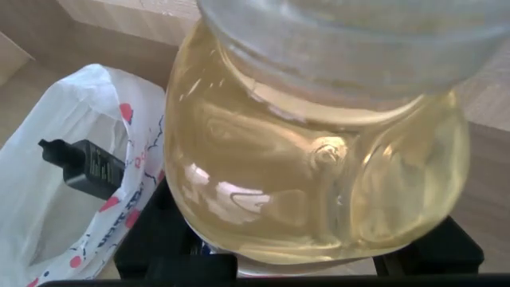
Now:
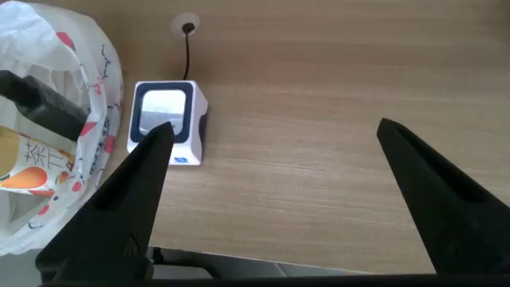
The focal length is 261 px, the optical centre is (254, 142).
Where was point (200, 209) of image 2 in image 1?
out of view
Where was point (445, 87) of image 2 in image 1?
out of view
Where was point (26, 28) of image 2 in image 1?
[102, 88]
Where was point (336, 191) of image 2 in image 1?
out of view
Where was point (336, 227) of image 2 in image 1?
out of view
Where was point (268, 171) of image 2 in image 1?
out of view
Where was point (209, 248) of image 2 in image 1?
out of view
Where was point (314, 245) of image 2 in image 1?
out of view
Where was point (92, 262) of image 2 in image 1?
on the gripper
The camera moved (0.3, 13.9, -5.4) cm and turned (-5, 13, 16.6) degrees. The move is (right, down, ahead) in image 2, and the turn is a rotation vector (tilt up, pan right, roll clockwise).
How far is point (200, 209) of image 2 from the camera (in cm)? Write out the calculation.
Same point in image 1: out of view, so can't triangulate
Estimated depth ≈ 36.2 cm
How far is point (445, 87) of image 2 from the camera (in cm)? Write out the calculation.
Same point in image 1: out of view, so can't triangulate
Estimated depth ≈ 40.5 cm
